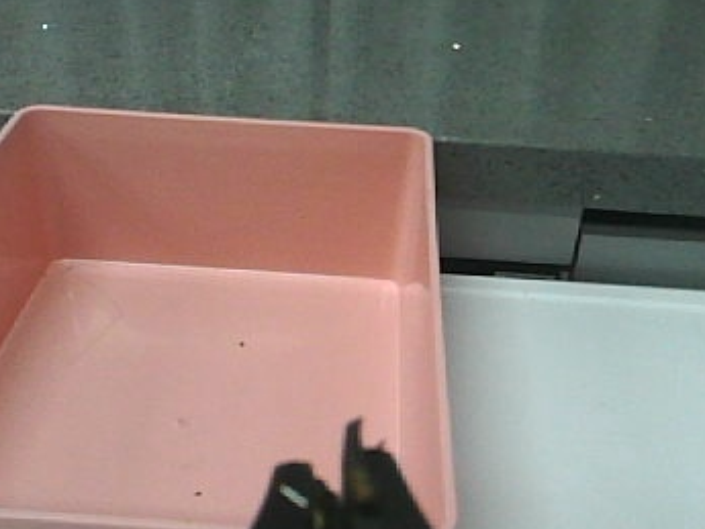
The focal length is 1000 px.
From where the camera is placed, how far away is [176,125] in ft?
1.88

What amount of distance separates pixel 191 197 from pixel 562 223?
0.752ft

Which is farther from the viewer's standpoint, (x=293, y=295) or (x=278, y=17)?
(x=278, y=17)

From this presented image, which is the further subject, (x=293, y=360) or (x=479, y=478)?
(x=293, y=360)

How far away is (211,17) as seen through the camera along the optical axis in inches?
29.84

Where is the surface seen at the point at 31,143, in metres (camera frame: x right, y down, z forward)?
(-0.186, -0.070, 0.577)

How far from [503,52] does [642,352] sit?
0.847 feet

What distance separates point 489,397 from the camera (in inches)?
21.22

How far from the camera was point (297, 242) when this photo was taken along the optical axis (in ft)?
2.01

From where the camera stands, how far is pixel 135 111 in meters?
0.58

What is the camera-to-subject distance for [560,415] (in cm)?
52.9

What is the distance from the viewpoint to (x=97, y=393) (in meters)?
0.52

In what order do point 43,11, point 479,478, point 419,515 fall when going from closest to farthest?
point 419,515 < point 479,478 < point 43,11

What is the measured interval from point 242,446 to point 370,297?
0.497 ft

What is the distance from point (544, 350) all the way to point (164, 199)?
24.0 centimetres

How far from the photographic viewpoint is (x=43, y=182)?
1.941 feet

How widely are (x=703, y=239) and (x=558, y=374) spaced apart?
147 millimetres

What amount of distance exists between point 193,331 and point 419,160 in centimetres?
16.1

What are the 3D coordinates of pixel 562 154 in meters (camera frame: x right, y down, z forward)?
(0.123, -0.065, 0.595)

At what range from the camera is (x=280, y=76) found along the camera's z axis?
66.6 cm

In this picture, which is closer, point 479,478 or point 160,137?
point 479,478

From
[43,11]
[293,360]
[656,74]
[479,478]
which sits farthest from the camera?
[43,11]

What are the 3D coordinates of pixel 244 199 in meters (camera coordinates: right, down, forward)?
(-0.065, -0.039, 0.597)
